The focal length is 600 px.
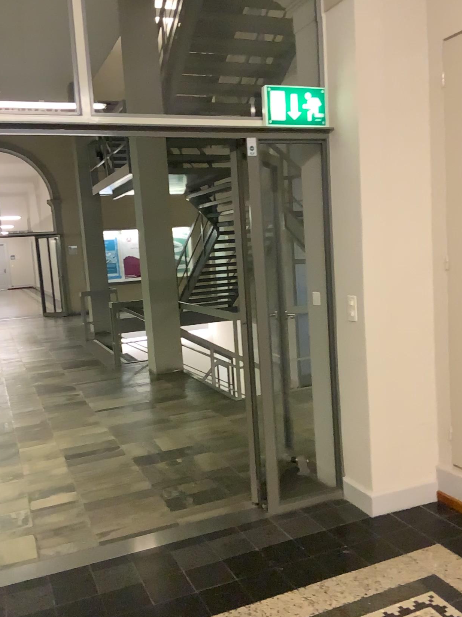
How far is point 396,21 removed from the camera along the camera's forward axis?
3.12 meters

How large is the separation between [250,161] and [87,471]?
246 centimetres

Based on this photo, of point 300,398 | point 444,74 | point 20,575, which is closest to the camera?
point 20,575

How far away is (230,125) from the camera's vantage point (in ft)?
10.4

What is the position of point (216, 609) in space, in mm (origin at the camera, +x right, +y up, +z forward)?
(-60, -1279, 2527)

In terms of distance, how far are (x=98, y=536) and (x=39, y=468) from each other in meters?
1.28

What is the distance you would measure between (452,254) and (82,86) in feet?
6.89

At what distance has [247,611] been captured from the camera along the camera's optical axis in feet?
8.17

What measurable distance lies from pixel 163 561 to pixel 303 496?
1012 millimetres

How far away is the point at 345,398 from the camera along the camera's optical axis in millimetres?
3445

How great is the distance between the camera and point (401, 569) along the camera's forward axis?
2719mm

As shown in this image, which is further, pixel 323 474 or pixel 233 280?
pixel 323 474

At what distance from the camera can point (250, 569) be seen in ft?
9.26

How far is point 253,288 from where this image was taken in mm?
3371

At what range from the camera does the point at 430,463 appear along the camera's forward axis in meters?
3.45

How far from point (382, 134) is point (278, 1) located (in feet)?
3.55

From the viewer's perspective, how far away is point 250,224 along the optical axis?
129 inches

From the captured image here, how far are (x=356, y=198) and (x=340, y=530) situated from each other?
5.77 ft

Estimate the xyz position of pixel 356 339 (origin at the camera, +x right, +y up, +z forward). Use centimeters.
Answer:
(69, -17, 327)

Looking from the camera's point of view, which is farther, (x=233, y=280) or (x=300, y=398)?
(x=300, y=398)

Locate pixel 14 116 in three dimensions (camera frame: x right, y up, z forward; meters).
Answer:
(-0.99, 0.88, 2.75)

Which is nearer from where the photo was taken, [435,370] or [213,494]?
[435,370]

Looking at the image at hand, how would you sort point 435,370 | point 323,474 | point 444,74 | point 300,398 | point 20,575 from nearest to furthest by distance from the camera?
point 20,575 < point 444,74 < point 435,370 < point 323,474 < point 300,398
